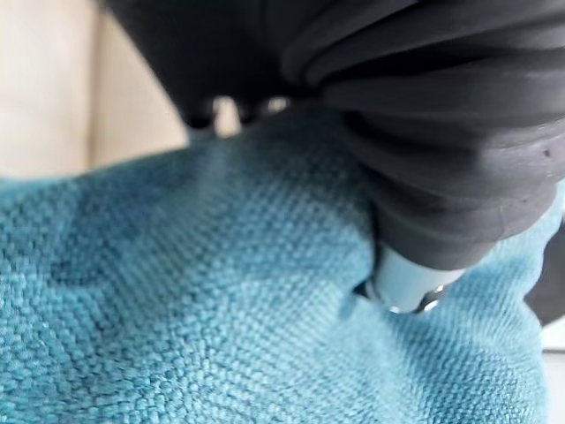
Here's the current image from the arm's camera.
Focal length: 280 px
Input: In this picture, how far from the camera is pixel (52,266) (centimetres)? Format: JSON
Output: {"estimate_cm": 7.2}
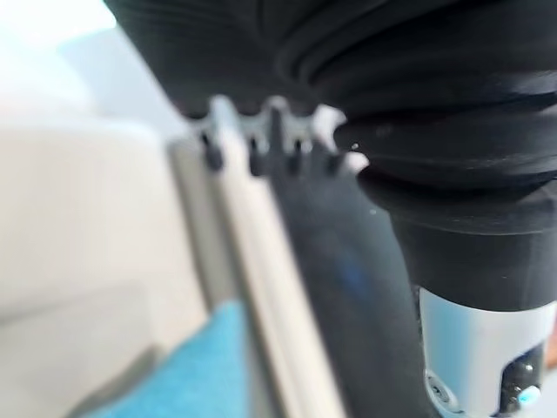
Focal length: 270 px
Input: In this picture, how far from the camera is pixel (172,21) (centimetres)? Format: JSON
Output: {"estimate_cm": 6.7}
